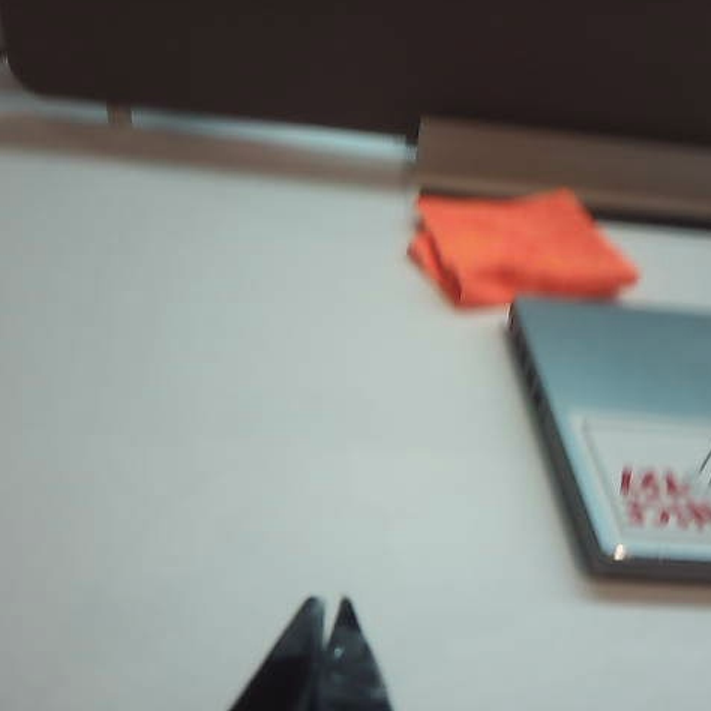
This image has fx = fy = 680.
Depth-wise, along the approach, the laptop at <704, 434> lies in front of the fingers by 9.9 inches.
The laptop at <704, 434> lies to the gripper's right.
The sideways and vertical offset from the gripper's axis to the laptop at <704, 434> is 7.1 inches to the right and 5.8 inches down.
